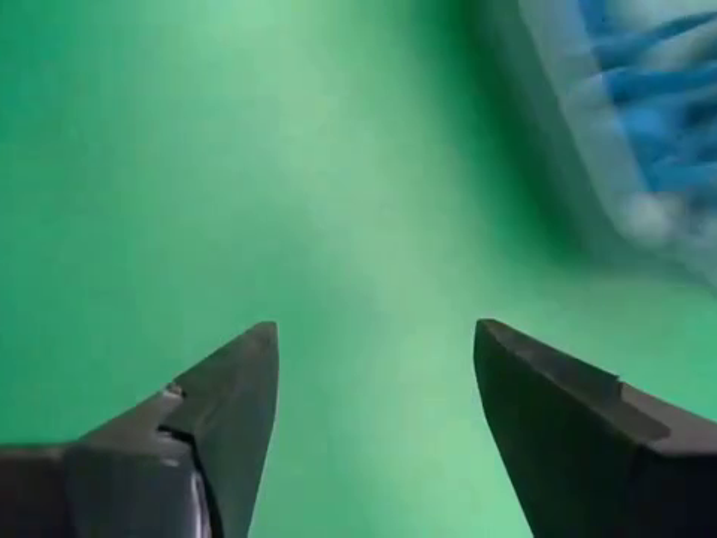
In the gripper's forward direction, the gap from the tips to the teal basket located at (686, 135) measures 15.6 centimetres.
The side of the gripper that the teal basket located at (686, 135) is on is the right.
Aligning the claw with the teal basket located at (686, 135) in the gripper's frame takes 17.0 centimetres right and 3.3 centimetres up.
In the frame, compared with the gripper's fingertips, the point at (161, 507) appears lower.
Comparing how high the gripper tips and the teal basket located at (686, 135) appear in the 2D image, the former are lower.
